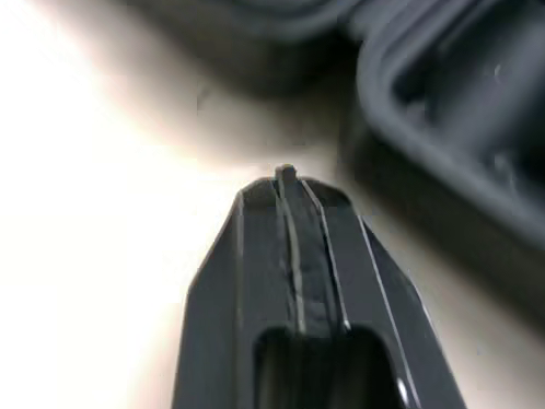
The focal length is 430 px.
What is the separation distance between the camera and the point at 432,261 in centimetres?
9.6

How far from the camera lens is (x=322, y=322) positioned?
0.06m

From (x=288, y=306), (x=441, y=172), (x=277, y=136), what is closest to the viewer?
(x=288, y=306)

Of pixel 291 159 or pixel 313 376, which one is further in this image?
pixel 291 159

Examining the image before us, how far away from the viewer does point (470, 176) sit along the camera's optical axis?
0.08 meters

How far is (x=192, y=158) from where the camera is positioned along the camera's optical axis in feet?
0.35

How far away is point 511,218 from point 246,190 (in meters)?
0.05

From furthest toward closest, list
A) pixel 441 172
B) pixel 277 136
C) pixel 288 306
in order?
pixel 277 136, pixel 441 172, pixel 288 306

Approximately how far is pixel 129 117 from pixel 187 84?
0.02 meters

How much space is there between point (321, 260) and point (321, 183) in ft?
0.07

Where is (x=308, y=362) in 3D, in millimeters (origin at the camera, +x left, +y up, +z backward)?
(-5, -21, -57)

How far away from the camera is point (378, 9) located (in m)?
0.10

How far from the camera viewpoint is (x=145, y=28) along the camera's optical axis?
121 mm

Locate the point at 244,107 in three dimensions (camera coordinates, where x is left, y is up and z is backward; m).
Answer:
(0.007, 0.026, -0.112)

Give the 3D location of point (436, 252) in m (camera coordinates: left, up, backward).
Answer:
(-0.037, -0.011, -0.097)

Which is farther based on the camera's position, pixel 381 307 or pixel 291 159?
pixel 291 159

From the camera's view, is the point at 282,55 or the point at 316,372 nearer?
the point at 316,372

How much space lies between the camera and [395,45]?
0.09 m

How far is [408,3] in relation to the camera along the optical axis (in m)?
0.10

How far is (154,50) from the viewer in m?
0.12
